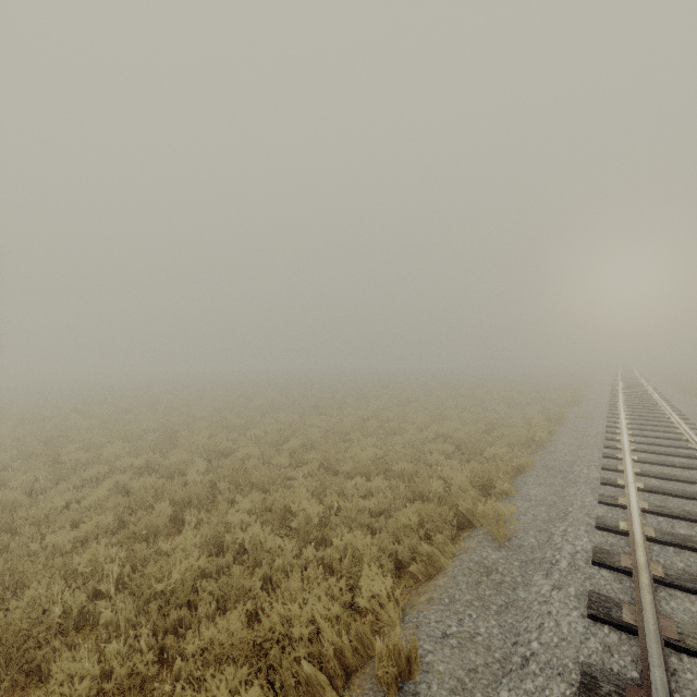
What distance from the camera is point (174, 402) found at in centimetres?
2084

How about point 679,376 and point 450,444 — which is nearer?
point 450,444

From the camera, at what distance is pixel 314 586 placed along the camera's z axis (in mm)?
4309

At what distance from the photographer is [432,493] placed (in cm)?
716

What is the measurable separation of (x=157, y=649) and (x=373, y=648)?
2.36 m

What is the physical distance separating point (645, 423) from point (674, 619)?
11.7 metres

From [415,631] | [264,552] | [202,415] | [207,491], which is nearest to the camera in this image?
[415,631]

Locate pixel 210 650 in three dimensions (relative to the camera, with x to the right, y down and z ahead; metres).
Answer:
(-1.39, 3.05, 3.52)

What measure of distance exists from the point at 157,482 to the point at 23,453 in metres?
5.62

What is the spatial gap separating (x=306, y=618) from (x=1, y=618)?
307cm

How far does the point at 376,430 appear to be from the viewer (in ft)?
43.9

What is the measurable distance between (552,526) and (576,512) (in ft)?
1.92

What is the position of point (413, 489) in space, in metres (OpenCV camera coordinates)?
(1.37, 2.98, 7.37)

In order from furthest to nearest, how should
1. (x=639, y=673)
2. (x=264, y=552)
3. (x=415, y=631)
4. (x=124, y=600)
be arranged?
1. (x=264, y=552)
2. (x=124, y=600)
3. (x=415, y=631)
4. (x=639, y=673)

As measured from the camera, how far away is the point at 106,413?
17.7 m

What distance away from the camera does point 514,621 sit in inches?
142

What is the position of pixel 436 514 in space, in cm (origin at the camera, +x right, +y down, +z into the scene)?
(148, 280, 587)

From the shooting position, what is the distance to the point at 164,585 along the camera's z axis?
4.33m

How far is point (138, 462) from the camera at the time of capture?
9.15m

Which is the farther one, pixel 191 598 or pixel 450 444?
pixel 450 444

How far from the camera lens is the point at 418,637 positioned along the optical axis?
345cm

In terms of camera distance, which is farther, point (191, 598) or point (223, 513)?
point (223, 513)

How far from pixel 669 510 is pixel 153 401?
22.3m
